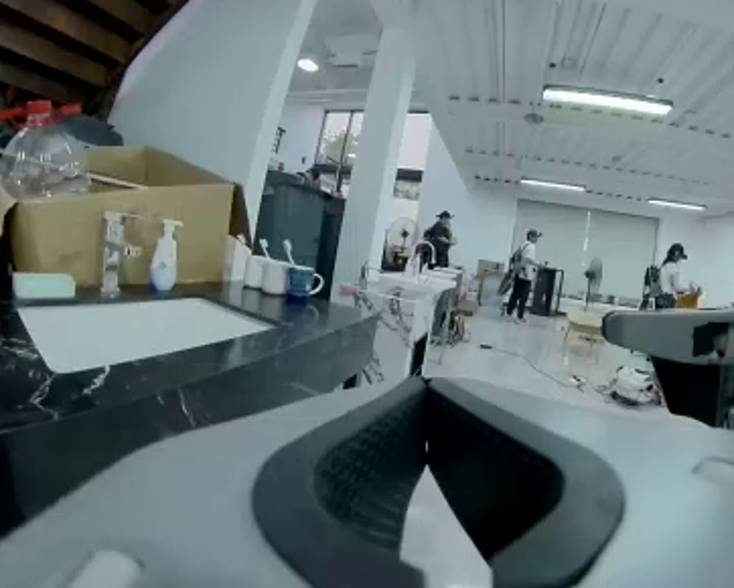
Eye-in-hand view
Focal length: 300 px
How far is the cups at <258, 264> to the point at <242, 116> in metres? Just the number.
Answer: 0.78
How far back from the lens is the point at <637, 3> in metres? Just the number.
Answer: 0.81
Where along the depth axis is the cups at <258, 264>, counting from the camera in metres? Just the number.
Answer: 0.94
